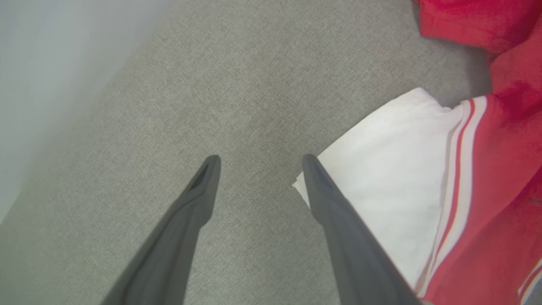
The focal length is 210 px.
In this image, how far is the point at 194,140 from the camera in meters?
0.206

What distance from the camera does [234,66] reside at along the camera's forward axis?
20.7cm

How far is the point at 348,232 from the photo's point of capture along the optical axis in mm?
65

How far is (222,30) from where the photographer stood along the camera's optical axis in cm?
21.7

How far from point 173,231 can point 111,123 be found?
0.236 m

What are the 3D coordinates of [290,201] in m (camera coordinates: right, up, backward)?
(0.019, -0.048, -0.182)

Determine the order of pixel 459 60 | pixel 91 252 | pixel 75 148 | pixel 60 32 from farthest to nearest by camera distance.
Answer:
pixel 60 32 > pixel 75 148 > pixel 91 252 > pixel 459 60

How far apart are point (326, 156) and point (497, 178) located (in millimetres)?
119

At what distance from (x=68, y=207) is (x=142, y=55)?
0.654 feet

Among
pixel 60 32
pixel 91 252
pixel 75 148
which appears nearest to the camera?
pixel 91 252

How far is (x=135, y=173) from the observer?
21.6cm

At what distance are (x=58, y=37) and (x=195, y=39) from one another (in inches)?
10.50

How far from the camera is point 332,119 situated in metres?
0.182

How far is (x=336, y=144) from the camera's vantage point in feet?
0.583

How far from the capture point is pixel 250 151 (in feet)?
0.633

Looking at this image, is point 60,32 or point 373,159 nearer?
point 373,159

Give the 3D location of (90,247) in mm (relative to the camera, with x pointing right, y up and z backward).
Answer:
(-196, -111, -218)

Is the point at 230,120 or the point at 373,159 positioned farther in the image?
the point at 230,120

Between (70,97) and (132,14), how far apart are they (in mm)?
202

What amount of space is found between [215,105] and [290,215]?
0.127 meters

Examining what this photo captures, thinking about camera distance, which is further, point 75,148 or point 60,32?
point 60,32

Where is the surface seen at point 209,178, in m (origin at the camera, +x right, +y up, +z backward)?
(-0.024, -0.013, -0.085)

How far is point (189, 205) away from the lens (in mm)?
73
